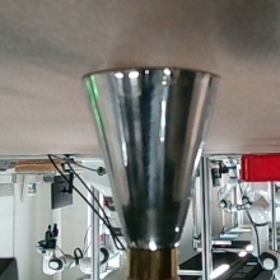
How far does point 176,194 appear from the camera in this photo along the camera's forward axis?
0.458 ft

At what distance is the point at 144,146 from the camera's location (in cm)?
13.5

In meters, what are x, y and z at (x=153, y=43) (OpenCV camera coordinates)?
(0.003, -0.020, 0.101)

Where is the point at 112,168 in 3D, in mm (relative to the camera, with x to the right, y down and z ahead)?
(-7, 8, 143)

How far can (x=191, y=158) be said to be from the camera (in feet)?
0.46

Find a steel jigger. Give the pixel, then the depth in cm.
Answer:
(149,161), 13.6 cm

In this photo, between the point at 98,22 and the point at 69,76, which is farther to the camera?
the point at 69,76

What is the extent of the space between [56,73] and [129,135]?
0.03 m

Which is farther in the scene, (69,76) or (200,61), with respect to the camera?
(69,76)

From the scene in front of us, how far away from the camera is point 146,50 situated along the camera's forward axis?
10.7 cm

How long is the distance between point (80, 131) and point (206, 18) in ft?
1.02

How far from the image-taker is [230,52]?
11.0cm

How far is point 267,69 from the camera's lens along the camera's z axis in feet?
0.43

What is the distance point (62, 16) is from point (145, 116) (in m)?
0.05

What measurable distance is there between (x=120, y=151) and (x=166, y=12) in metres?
0.07

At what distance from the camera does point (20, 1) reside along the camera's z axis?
74mm

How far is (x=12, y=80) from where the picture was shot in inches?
5.83
